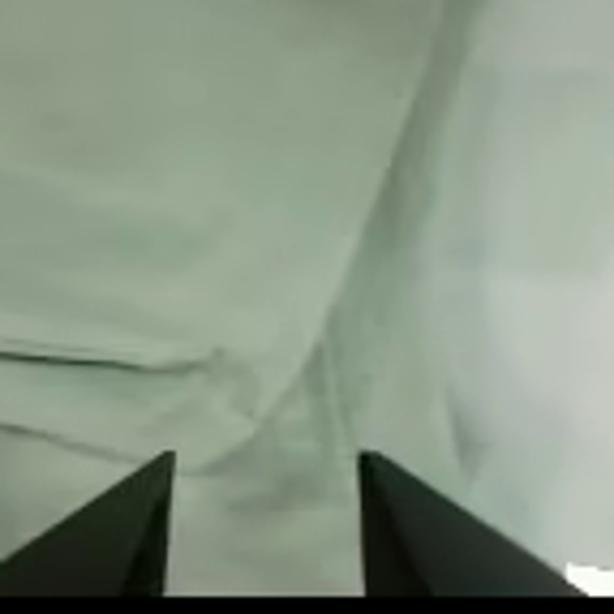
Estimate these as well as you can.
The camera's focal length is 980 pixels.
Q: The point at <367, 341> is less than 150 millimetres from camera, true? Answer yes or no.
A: No
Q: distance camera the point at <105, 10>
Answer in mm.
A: 205 millimetres
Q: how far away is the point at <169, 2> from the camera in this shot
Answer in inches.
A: 7.9 inches
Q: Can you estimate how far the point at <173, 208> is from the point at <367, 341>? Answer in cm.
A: 5.4 centimetres
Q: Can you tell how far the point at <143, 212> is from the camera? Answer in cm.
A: 22.3 centimetres
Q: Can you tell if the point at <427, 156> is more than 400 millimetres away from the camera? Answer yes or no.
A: No
